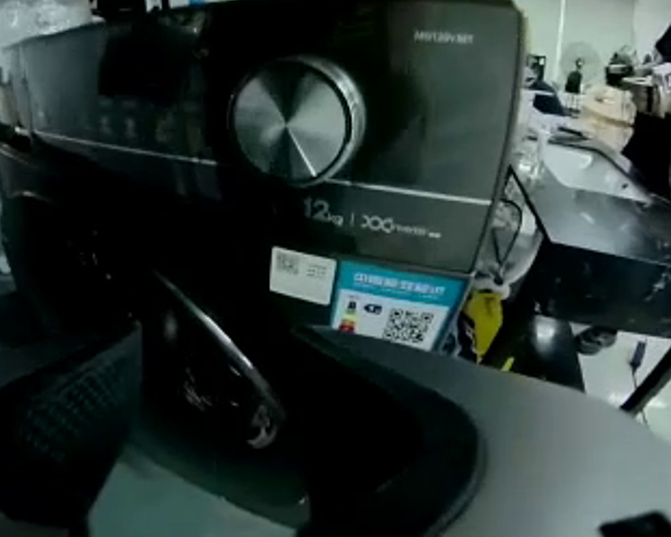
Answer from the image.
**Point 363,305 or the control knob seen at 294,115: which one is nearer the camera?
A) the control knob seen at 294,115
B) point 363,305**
A)

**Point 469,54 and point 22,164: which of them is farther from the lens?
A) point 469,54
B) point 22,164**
B)

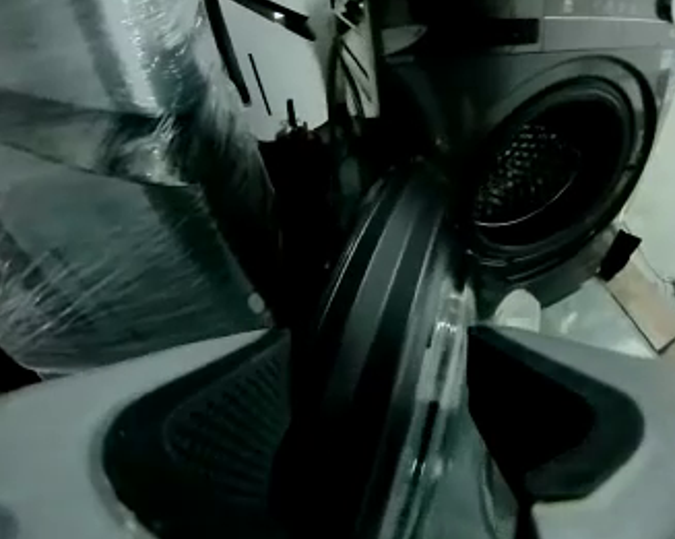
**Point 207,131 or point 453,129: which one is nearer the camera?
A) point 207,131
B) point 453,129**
B)

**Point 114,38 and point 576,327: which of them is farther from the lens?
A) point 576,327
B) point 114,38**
A)

